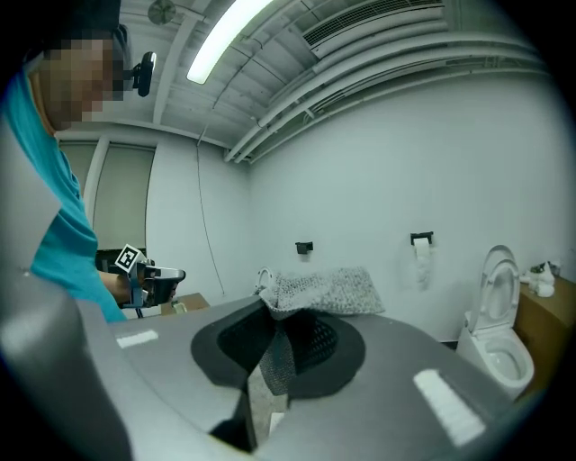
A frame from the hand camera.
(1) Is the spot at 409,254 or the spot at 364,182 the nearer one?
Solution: spot at 409,254
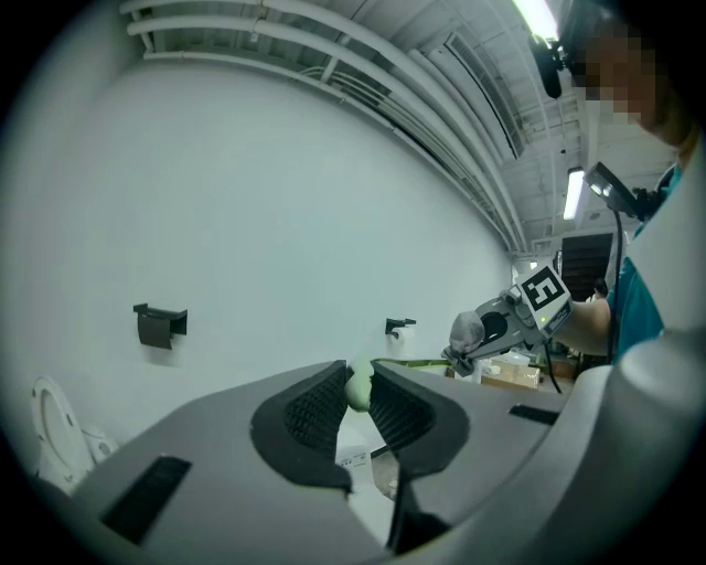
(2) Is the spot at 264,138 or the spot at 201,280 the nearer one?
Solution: spot at 201,280
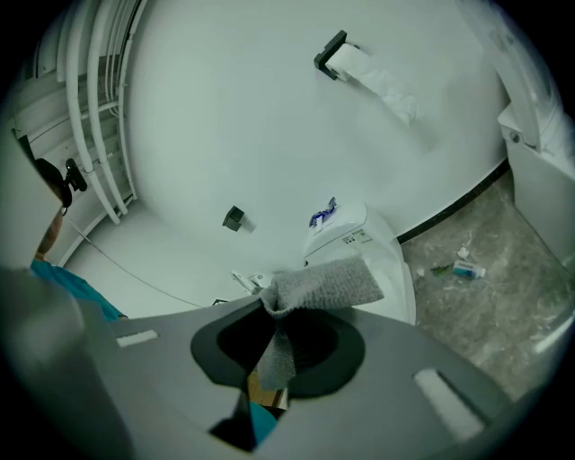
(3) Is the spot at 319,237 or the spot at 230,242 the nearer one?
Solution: spot at 319,237
